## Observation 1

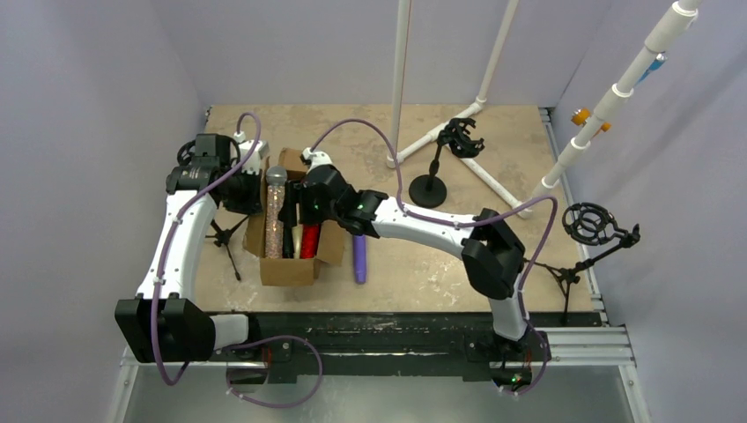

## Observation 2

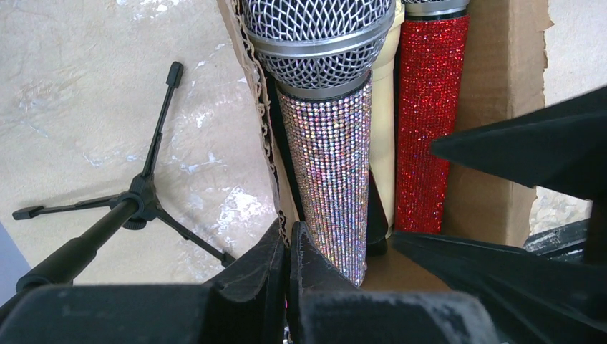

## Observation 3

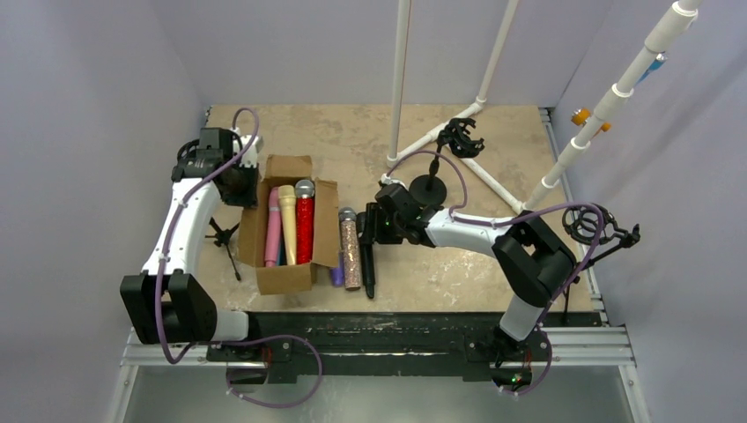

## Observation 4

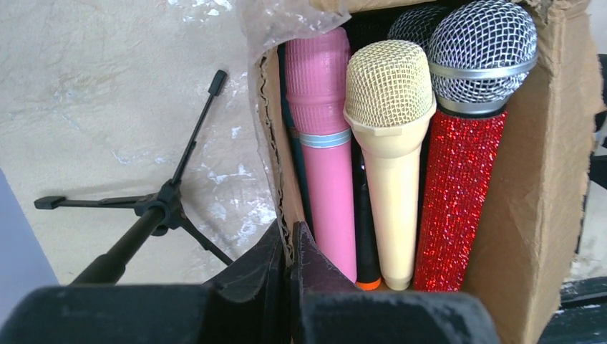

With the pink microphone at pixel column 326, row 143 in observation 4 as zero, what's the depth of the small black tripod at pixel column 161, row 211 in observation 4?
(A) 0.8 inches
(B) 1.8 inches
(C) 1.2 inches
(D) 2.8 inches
(D)
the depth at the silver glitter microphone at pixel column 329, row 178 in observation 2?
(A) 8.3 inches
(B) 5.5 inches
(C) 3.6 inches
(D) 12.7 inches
(B)
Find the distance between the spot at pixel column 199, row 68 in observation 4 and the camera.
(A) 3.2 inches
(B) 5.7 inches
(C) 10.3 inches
(C)
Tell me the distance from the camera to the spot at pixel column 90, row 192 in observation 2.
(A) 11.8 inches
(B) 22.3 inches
(A)
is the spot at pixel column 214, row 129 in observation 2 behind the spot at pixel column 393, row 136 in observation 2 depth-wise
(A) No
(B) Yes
(B)
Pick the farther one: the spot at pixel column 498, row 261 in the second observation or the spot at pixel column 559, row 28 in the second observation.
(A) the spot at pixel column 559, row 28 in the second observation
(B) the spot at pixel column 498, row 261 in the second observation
(A)
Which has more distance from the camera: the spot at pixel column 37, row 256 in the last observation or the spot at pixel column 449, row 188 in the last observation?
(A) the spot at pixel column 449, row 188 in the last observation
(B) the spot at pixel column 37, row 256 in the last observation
(B)
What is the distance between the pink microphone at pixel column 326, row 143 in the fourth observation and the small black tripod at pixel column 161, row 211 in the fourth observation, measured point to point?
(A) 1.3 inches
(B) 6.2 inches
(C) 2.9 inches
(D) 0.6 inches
(B)
